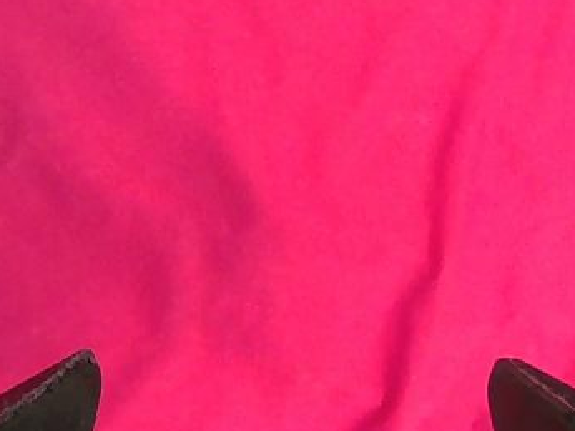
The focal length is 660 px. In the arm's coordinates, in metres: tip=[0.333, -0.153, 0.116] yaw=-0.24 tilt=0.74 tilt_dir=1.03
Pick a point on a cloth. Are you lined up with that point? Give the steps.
Cloth: pixel (313, 133)
Where the gripper would land if it went straight down: (231, 289)
Error right in the image ≈ 0.030 m
Error up in the image ≈ 0.057 m
Image right, in the arm's axes = (cos(yaw), sin(yaw)) = (cos(-0.24), sin(-0.24)) = (0.971, -0.238)
Image up, in the arm's axes = (-sin(yaw), cos(yaw)) = (0.238, 0.971)
Move = error right * image right + error up * image up = 0.030 * (0.971, -0.238) + 0.057 * (0.238, 0.971) = (0.043, 0.048) m
Goal = tip + move = (0.333, -0.153) + (0.043, 0.048) = (0.376, -0.105) m
Length of the move = sqrt(0.043^2 + 0.048^2) = 0.064 m
Lined up (within 0.02 m)? 0.064 >= 0.02, so no
